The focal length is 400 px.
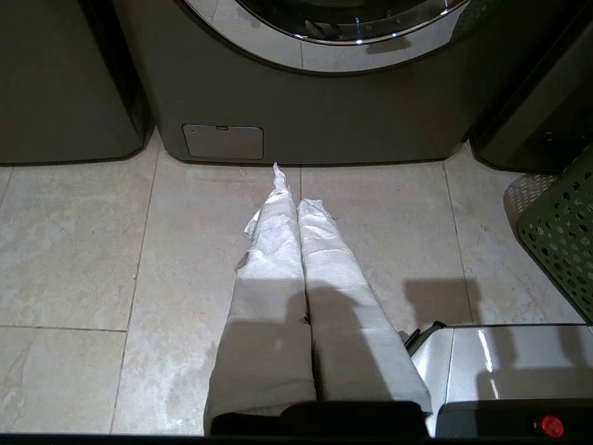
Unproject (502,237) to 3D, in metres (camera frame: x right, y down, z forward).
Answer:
(0.434, 0.031, 0.898)

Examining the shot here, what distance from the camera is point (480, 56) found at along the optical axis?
0.674 m

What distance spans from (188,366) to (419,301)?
0.461m

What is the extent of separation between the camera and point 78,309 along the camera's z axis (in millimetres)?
746

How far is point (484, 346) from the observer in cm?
52.7

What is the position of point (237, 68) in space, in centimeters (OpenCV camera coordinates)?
(-9.5, -24.5, 64.1)

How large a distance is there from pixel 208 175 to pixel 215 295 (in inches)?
10.69

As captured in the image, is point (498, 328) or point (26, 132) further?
point (26, 132)

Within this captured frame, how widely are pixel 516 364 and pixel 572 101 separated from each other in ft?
1.653

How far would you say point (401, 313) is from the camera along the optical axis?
805mm

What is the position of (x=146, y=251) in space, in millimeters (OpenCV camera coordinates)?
(-309, 59, 805)

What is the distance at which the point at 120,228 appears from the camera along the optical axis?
81.7 centimetres

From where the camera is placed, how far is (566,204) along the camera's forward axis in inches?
28.96

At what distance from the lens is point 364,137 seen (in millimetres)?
838

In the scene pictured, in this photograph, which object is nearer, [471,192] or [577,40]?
[577,40]

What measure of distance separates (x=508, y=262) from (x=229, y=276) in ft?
1.892

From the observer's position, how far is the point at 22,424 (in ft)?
2.160

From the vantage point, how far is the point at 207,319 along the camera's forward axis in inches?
29.95

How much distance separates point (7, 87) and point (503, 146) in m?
0.961

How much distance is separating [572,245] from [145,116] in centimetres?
88.2
